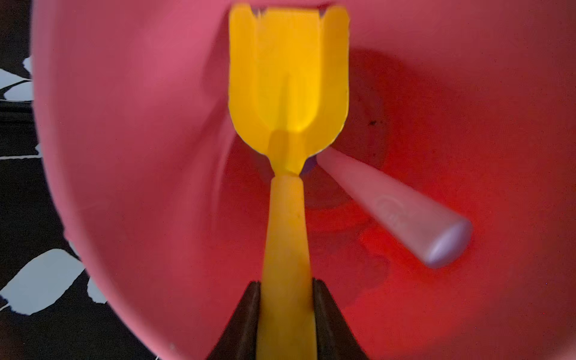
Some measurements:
Q: The yellow plastic hand trowel seen at (288,78) is it farther from camera than pixel (267,329)? Format: JSON
A: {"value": true}
Q: the depth at pixel (44,11)? I need it in mm. Format: JSON
A: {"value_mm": 65}
Q: Relative to the camera, is pixel (338,131) nearer than pixel (70,63)? Format: JSON
A: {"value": false}
Q: Does pixel (280,286) lie farther from the camera than pixel (340,287)? Format: JSON
A: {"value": false}
Q: Give the depth of pixel (215,339) relative to the camera. I need it in mm. Format: JSON
A: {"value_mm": 108}
Q: Distance of the yellow plastic hand trowel seen at (288,78) relative to pixel (267,329)? I need it in mm. Format: JSON
A: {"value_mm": 116}
